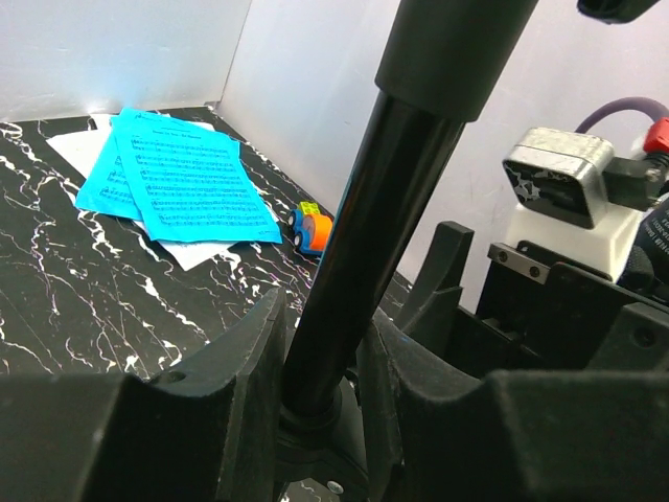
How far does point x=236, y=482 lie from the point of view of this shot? 6.8cm
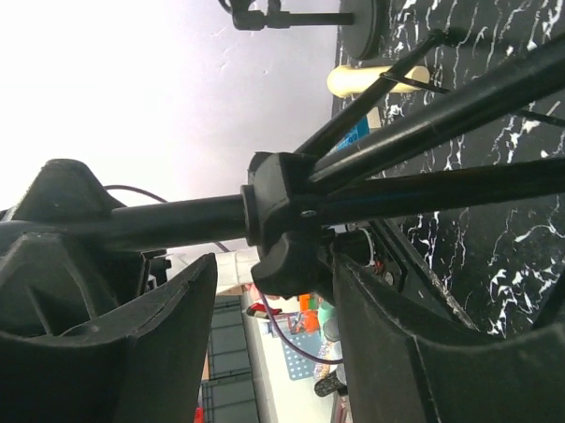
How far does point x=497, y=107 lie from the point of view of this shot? 9.6cm
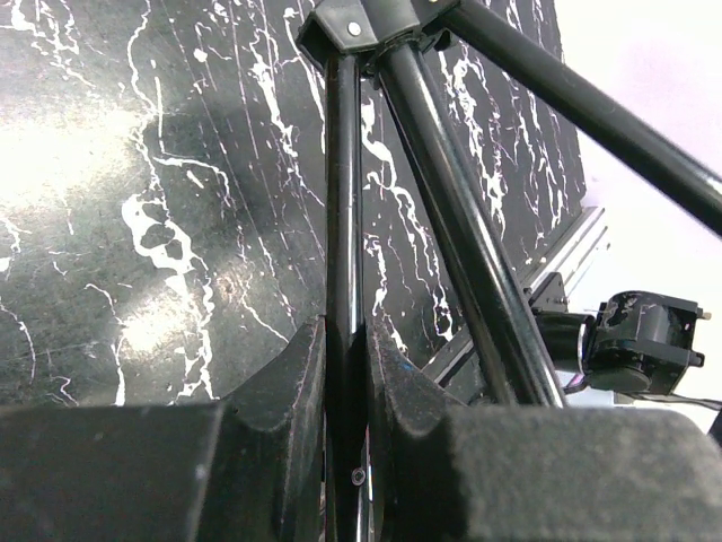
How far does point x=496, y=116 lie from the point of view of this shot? 44.2cm
